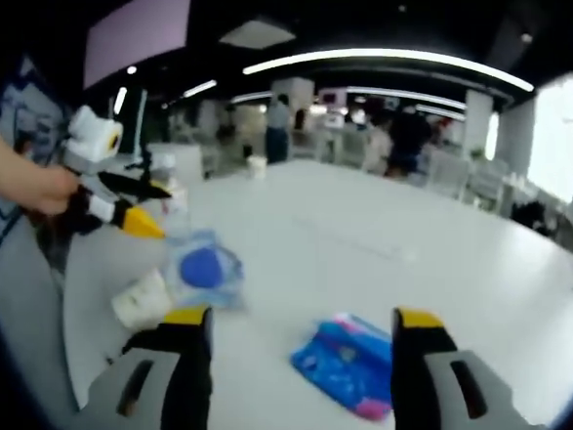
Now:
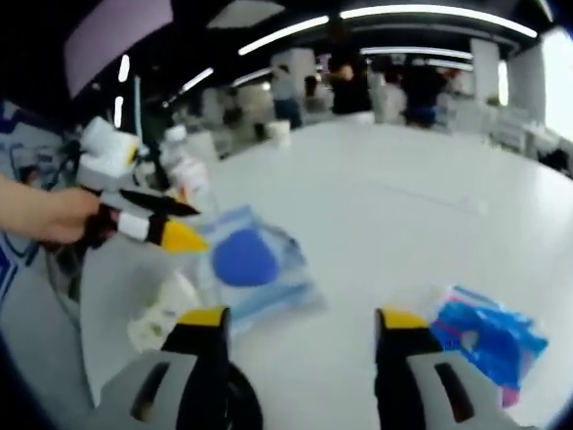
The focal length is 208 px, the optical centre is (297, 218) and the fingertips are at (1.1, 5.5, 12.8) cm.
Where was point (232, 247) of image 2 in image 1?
[195, 259]
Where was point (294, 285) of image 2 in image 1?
[231, 293]
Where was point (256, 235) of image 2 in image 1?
[213, 253]
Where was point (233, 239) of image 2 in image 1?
[197, 254]
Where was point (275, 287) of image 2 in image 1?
[217, 292]
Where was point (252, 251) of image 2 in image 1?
[208, 264]
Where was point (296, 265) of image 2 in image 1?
[236, 279]
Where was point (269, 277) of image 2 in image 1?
[216, 284]
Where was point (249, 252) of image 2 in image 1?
[206, 264]
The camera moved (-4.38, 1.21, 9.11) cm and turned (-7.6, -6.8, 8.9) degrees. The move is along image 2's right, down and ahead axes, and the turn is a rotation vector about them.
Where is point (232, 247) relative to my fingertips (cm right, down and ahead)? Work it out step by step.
Match in image 1: (195, 259)
Lens distortion: too large to triangulate
Depth ≈ 26.3 cm
Right of the camera ≈ -8.6 cm
Down from the camera ≈ 3.9 cm
From the fingertips = (right, down, depth) - fingertips = (-8.6, 3.9, 26.3) - (1.1, 5.5, 12.8) = (-9.7, -1.6, 13.5) cm
Between the fingers? no
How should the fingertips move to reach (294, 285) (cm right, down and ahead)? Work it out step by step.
Match in image 1: (231, 293)
Lens distortion: too large to triangulate
Depth ≈ 19.8 cm
Right of the camera ≈ -0.4 cm
Down from the camera ≈ 6.7 cm
From the fingertips = (right, down, depth) - fingertips = (-0.4, 6.7, 19.8) - (1.1, 5.5, 12.8) = (-1.5, 1.2, 7.0) cm
Between the fingers? no
